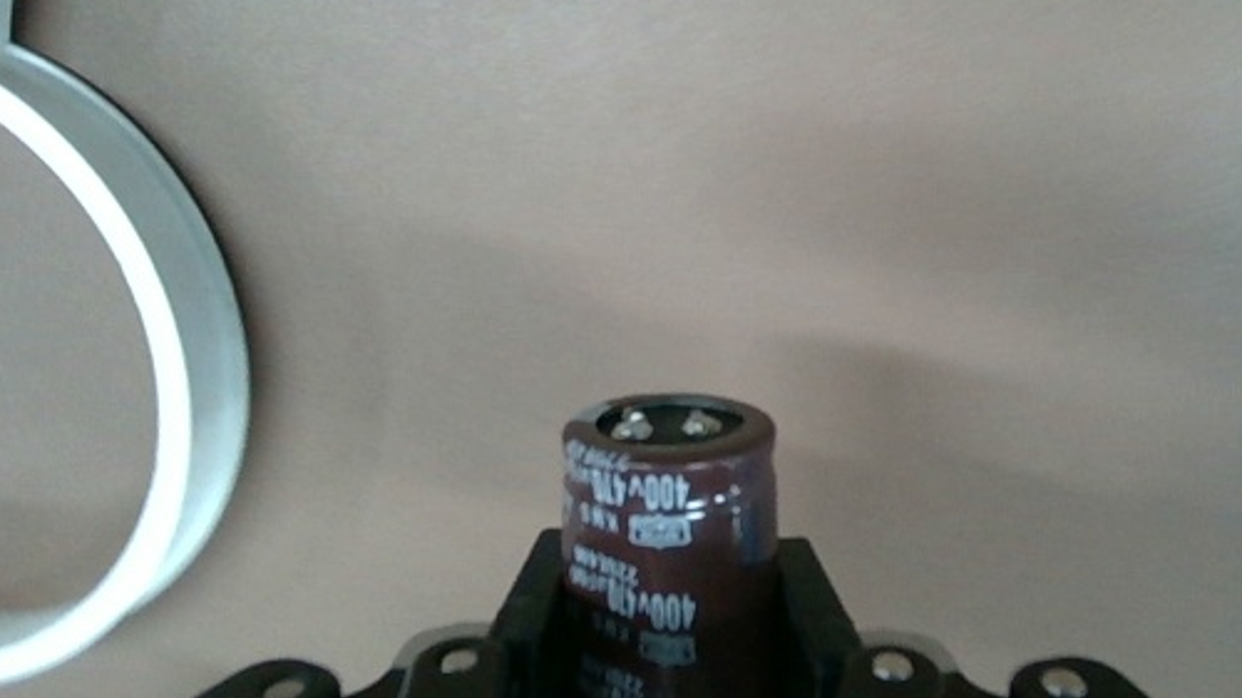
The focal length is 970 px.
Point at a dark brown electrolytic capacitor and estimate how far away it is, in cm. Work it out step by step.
Pixel: (664, 555)
Endpoints: (570, 616), (778, 616)
Size in pixels = 778 - 570 = 208 px
Physical size ≈ 2.9 cm
Depth = focal length · physical size / size in pixels = 970 · 2.9 / 208 = 13.5 cm
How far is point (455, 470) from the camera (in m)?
0.238
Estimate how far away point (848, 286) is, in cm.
22.0
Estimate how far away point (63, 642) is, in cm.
23.3
